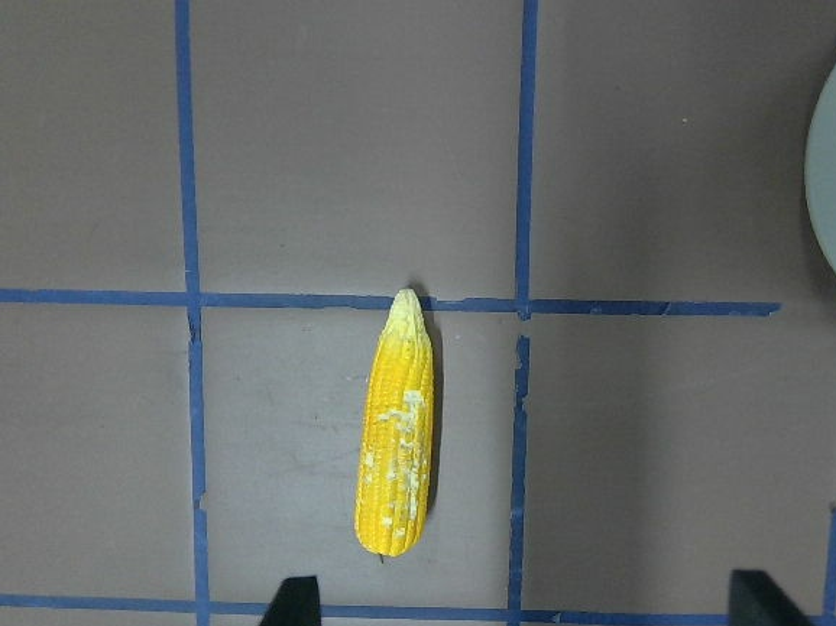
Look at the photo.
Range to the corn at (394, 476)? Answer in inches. 17.8 inches
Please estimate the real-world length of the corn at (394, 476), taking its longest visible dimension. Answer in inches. 7.2 inches
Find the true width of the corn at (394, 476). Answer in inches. 1.8 inches
